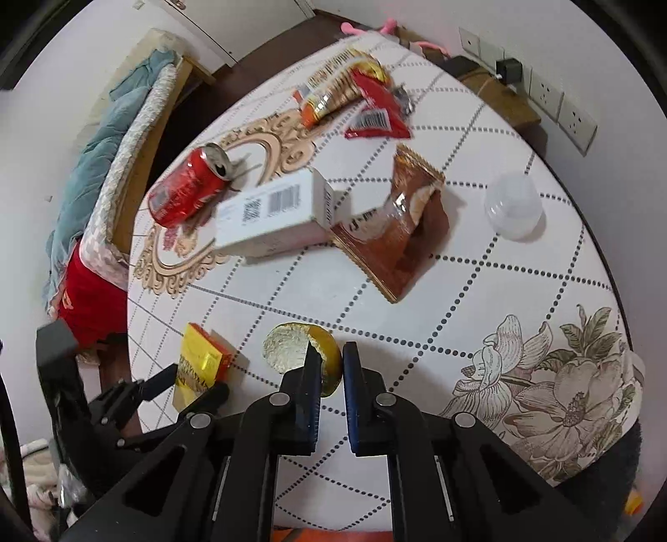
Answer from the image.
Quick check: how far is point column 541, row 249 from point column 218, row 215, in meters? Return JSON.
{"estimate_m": 0.25}
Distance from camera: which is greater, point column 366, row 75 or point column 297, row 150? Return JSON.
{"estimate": "point column 297, row 150"}
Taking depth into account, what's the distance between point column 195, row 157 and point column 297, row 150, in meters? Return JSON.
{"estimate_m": 0.11}
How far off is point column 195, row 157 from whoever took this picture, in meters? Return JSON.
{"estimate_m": 0.22}
